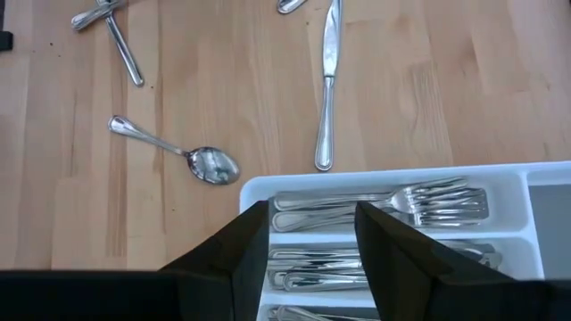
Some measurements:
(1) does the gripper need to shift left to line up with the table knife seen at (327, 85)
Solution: no
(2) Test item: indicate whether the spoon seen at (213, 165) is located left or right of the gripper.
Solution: left
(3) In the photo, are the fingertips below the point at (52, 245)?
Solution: no
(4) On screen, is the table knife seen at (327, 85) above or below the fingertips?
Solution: above
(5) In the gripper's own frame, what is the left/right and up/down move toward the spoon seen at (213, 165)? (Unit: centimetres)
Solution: left 9.4 cm; down 6.2 cm
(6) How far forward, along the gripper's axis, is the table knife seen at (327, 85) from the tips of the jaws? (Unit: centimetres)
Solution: roughly 25.1 cm
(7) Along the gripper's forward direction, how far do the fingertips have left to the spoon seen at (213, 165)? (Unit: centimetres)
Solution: roughly 21.0 cm
